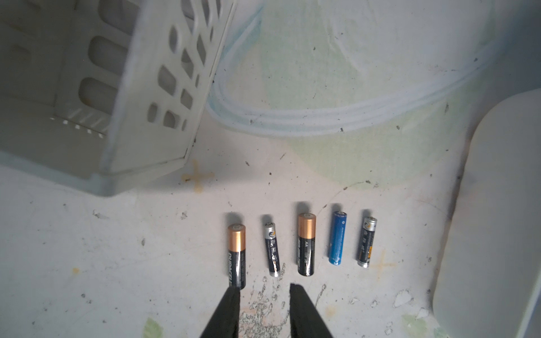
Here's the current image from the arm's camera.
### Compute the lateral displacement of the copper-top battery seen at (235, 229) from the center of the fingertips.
Left by 0.023 m.

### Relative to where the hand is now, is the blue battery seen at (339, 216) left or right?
Right.

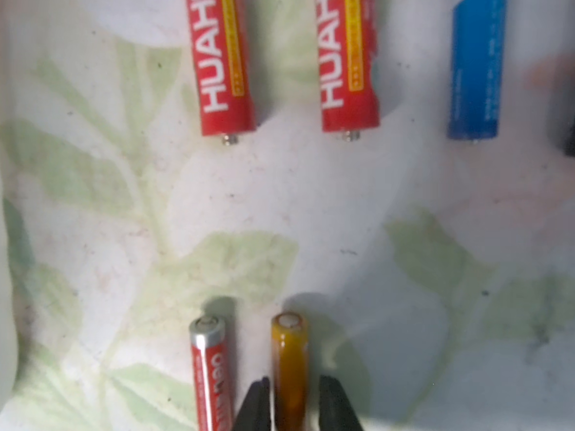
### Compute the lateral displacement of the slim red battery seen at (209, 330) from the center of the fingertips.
Left by 0.021 m.

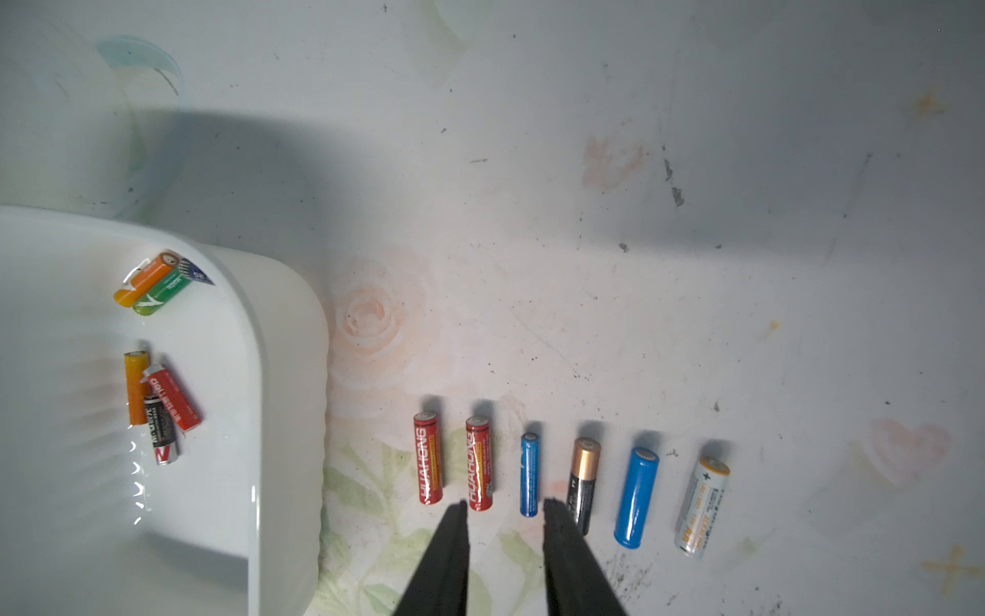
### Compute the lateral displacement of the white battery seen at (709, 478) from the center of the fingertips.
Right by 0.107 m.

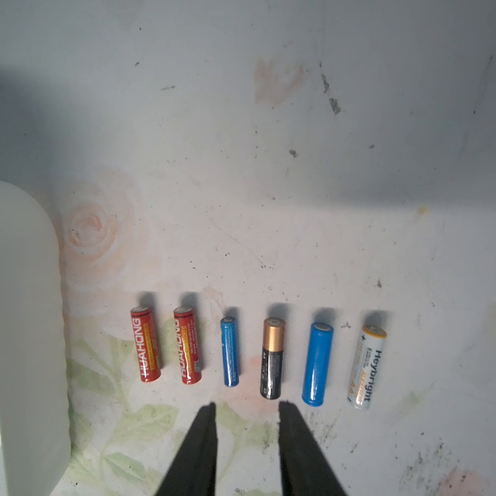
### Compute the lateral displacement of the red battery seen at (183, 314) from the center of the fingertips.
Left by 0.036 m.

